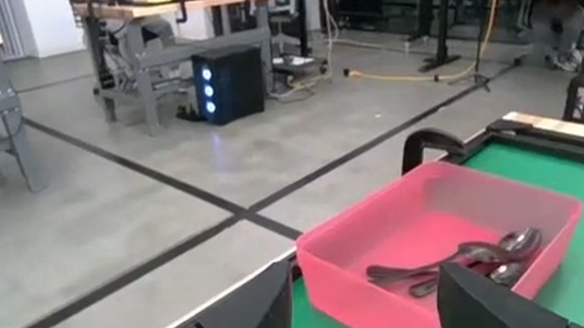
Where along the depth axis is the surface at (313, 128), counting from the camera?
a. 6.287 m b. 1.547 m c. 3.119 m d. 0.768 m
c
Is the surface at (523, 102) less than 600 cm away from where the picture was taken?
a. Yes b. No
a
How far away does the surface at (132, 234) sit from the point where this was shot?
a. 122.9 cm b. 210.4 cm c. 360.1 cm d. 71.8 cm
b
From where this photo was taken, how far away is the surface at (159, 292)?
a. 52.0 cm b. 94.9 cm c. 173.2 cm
c
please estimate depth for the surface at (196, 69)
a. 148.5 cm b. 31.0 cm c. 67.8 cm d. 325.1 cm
d
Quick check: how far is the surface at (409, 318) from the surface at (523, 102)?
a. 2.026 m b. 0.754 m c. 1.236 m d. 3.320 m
d
